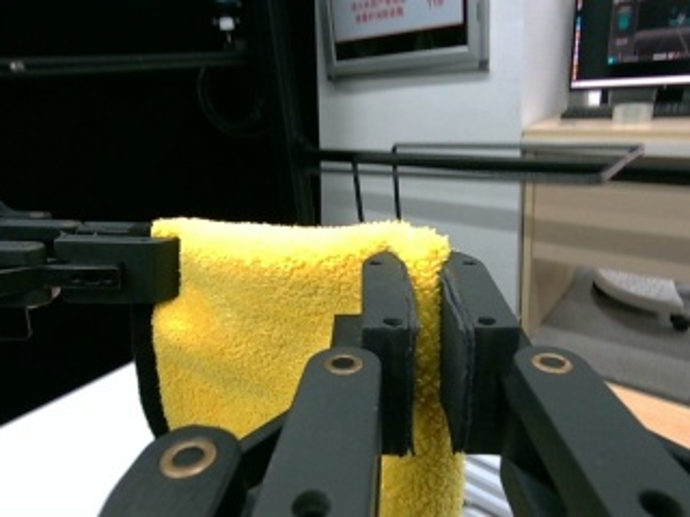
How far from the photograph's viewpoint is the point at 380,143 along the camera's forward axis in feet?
5.608

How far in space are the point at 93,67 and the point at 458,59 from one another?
3.250 ft

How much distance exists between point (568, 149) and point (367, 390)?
4.617ft

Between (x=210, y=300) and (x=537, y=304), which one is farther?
(x=537, y=304)

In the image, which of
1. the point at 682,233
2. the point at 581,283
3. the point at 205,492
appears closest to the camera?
the point at 205,492

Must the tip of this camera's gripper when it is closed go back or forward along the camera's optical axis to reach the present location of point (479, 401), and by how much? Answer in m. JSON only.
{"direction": "back", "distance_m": 0.034}

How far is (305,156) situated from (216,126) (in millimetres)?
298

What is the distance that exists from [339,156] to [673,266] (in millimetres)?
1018

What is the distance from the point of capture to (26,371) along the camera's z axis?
4.570 ft

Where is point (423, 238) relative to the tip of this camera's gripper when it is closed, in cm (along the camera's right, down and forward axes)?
(0.3, -1.2, 0.5)

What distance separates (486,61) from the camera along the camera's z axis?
1.353 meters

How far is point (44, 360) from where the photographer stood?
4.668 ft

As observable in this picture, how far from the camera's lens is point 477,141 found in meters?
1.457

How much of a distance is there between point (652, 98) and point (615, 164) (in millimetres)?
872

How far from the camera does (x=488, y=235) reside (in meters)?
1.568

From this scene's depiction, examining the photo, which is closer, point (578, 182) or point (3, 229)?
point (3, 229)

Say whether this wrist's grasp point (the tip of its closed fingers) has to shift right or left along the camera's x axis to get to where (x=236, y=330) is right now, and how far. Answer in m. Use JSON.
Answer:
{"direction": "left", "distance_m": 0.052}

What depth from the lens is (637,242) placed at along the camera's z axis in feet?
4.208

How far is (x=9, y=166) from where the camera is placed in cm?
116.5

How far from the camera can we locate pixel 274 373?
0.480ft

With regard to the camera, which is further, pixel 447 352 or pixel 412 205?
pixel 412 205

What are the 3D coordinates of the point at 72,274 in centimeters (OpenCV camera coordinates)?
(-9.4, 0.6, 16.8)

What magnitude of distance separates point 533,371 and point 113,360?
175.9 centimetres

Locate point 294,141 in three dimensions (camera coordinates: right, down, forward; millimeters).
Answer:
(-168, -399, 1604)

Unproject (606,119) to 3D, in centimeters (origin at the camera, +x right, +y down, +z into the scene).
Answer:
(78.8, -41.9, 135.1)

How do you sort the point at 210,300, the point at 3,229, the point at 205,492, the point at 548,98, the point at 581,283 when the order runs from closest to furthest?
the point at 205,492, the point at 210,300, the point at 3,229, the point at 548,98, the point at 581,283

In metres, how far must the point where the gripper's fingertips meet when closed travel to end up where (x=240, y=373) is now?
0.077
